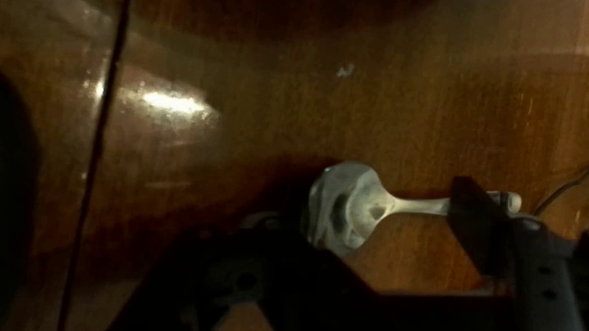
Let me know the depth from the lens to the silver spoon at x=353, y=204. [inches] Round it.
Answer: The camera is 7 in from the silver spoon at x=353, y=204.
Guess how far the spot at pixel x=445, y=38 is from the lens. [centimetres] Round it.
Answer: It's roughly 22 cm from the lens.
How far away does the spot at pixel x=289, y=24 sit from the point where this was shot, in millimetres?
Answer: Around 157 mm.
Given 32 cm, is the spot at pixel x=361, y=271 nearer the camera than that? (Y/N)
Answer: Y
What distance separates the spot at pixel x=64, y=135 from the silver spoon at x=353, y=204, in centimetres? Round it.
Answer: The distance is about 10 cm.
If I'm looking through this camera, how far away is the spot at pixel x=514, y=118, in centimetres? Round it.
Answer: Maybe 28 cm.
